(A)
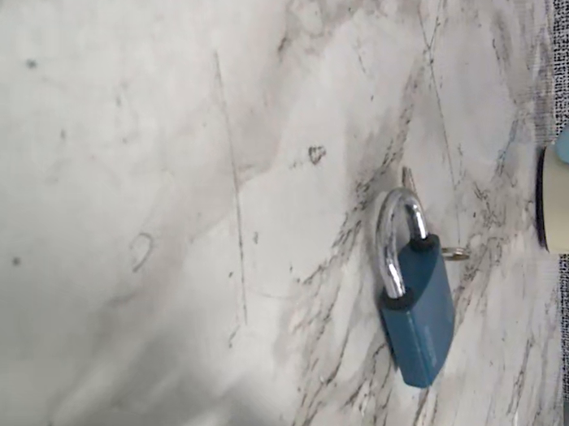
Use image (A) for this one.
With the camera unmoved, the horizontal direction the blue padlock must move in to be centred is left.
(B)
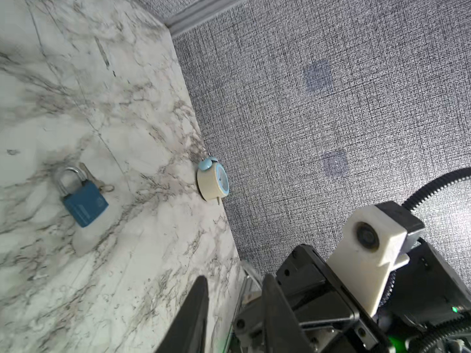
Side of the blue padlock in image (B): left.
